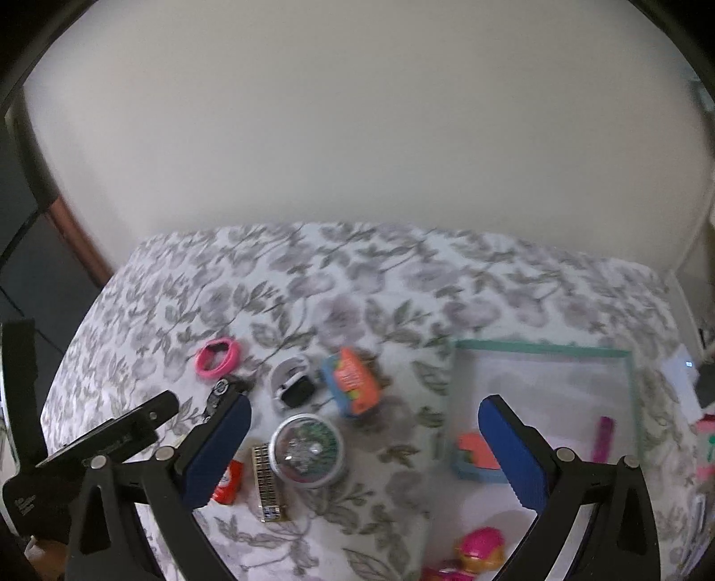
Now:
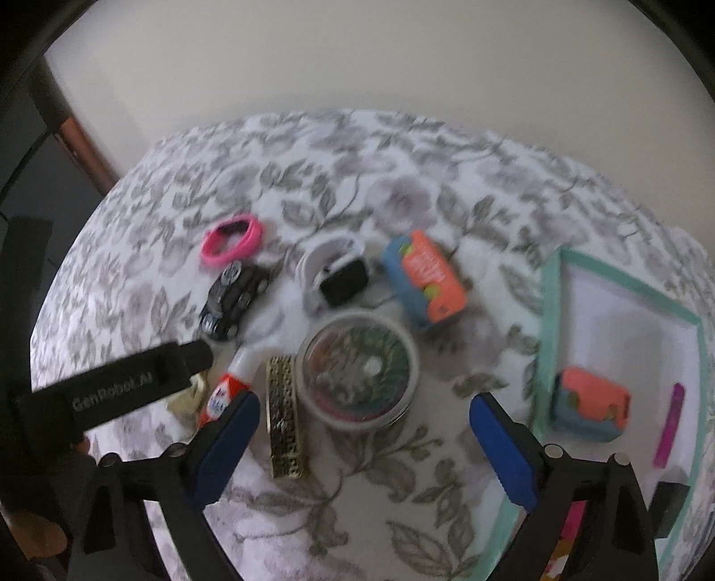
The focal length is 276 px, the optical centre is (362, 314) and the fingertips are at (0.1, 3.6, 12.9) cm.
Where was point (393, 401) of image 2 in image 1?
[330, 469]
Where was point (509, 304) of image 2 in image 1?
[420, 390]
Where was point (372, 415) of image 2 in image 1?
[318, 478]
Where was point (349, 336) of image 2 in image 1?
[300, 430]
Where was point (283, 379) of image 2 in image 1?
[263, 458]
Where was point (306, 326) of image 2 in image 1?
[276, 422]
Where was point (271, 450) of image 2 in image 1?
[261, 504]
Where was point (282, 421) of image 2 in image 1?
[266, 485]
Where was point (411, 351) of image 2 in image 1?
[338, 438]
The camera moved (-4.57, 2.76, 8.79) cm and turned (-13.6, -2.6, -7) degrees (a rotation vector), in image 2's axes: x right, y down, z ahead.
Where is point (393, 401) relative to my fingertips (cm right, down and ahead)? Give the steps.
Match in image 1: (330, 469)
Lens distortion: too large to triangulate
Depth ≈ 13.9 cm
Right of the camera = (x - centre x) * depth / focal length = (393 - 362) * 13.9 / 276 = 1.6 cm
Down from the camera = (y - centre y) * depth / focal length = (401 - 314) * 13.9 / 276 = 4.4 cm
Offset = (right, down, depth) - fingertips = (1.6, 4.4, 13.9) - (0.1, 3.6, 12.9) = (1.5, 0.8, 1.0) cm
If I closed now, would that point be between the fingertips? maybe
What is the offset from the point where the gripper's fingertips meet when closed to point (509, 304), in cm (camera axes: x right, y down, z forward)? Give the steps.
Match in image 1: (420, 390)
Lens distortion: too large to triangulate
Depth ≈ 18.4 cm
Right of the camera ≈ 10.9 cm
Down from the camera ≈ -0.8 cm
Offset = (right, down, depth) - fingertips = (10.9, -0.8, 18.4) - (0.1, 3.6, 12.9) = (10.8, -4.4, 5.5) cm
If I closed now, would that point be between the fingertips? no
